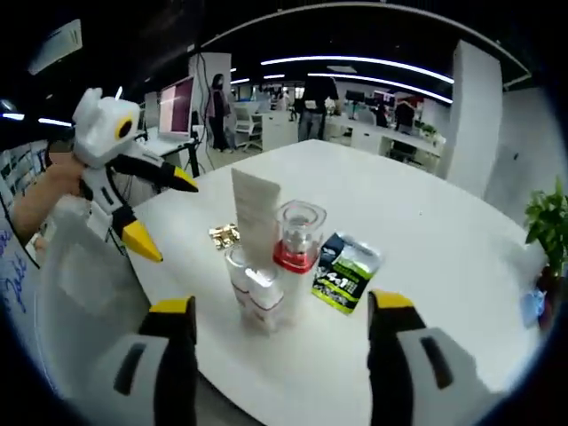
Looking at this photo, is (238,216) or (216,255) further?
(216,255)

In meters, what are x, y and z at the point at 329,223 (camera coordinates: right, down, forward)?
(0.106, 0.026, 0.410)

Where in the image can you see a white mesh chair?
[248,126]

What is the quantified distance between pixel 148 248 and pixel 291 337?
19.8 cm

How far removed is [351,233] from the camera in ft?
1.240

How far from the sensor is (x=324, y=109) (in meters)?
2.029

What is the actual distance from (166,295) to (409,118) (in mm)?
3926

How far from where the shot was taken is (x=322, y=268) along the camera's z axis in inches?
11.72

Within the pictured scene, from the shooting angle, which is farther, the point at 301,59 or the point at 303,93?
the point at 301,59

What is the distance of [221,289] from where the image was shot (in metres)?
0.260

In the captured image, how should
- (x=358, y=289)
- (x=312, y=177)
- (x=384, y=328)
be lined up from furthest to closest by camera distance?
(x=312, y=177)
(x=358, y=289)
(x=384, y=328)

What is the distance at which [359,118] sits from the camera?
305.9 cm

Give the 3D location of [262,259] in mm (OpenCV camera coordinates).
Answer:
(-18, 44, 165)

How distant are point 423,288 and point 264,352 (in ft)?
0.943

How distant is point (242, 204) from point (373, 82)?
5.647 m

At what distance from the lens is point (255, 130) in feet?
10.383

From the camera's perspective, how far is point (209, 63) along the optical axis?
10.135 ft

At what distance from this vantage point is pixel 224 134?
3206 millimetres
